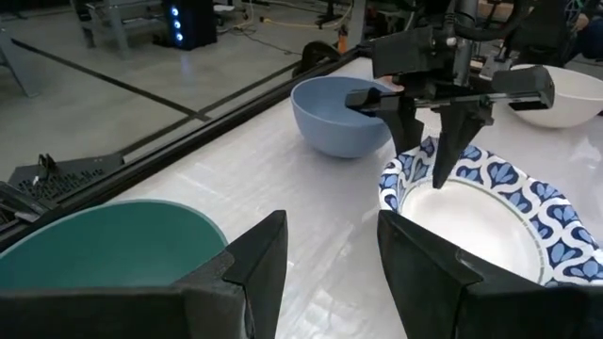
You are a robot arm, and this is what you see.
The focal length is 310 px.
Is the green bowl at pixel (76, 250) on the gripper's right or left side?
Left
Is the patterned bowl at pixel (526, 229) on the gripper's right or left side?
Right
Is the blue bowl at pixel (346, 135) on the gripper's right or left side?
Right
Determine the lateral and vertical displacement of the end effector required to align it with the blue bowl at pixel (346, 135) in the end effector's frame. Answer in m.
Right 0.039 metres, down 0.029 metres
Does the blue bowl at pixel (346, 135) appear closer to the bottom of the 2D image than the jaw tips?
No
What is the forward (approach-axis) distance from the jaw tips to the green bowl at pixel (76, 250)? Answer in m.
0.087 metres
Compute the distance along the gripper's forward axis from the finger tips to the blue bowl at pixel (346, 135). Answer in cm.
26.3 centimetres
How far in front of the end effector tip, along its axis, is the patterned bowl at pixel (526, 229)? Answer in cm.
14.6 centimetres
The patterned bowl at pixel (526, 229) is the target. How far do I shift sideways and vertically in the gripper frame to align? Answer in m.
Right 0.192 metres, down 0.089 metres
